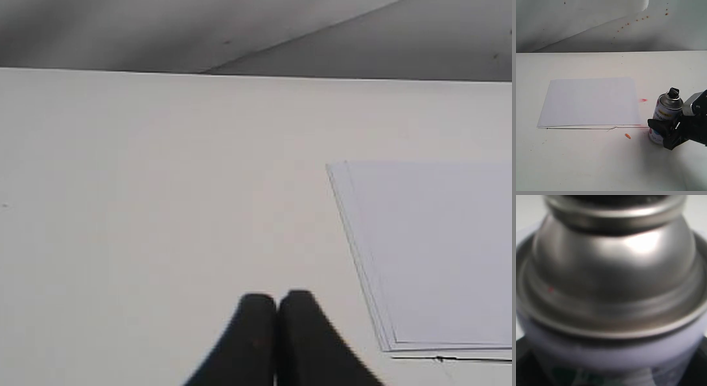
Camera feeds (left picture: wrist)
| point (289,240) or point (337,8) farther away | point (337,8) |
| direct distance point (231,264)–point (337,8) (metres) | 0.419 |
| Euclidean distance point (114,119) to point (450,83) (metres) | 0.364 |
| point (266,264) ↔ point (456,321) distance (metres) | 0.127 |
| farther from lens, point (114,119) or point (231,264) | point (114,119) |
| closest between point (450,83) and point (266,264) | point (266,264) |
